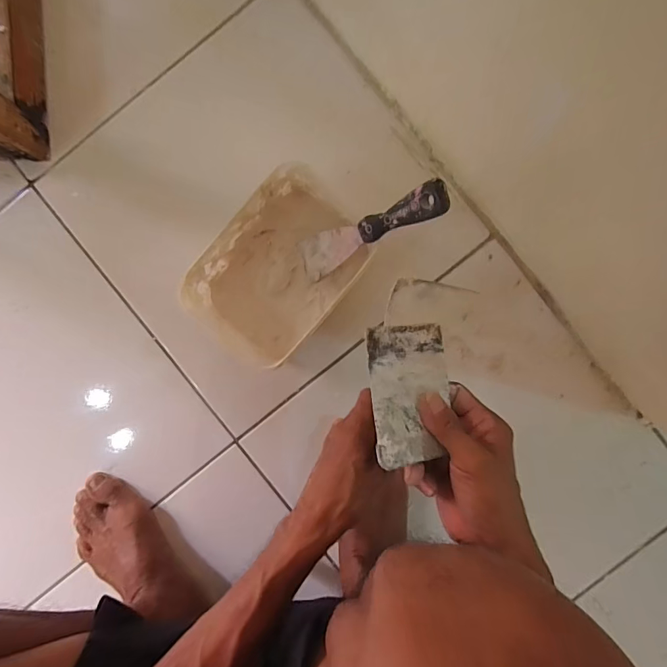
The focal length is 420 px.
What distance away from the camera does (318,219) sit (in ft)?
1.60

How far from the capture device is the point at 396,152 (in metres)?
0.50

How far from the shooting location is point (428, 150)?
0.50 m

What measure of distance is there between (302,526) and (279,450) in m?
0.18

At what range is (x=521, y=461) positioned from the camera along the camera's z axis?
507 millimetres

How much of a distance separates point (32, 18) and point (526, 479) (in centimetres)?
80.2

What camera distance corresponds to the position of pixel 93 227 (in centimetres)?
51.2

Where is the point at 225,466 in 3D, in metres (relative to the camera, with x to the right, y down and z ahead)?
(-0.141, 0.174, 0.550)

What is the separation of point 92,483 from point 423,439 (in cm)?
40.5

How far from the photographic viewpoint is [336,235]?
45.0 centimetres

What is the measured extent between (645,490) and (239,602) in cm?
49.7

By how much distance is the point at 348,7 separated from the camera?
54.8 centimetres

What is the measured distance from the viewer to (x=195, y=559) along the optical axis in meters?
0.49

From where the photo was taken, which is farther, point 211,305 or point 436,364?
point 211,305

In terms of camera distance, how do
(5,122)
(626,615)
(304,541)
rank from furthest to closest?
(626,615), (5,122), (304,541)

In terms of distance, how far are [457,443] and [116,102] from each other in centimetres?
53.8

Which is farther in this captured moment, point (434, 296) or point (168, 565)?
point (168, 565)

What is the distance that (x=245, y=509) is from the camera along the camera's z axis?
55.1 cm

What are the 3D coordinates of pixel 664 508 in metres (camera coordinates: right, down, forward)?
(0.402, 0.213, 0.511)

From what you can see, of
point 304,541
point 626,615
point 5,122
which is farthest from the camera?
point 626,615

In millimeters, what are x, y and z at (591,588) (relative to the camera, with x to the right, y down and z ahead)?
(307, 304, 502)

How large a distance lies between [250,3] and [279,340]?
1.340 ft

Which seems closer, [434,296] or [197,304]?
[434,296]
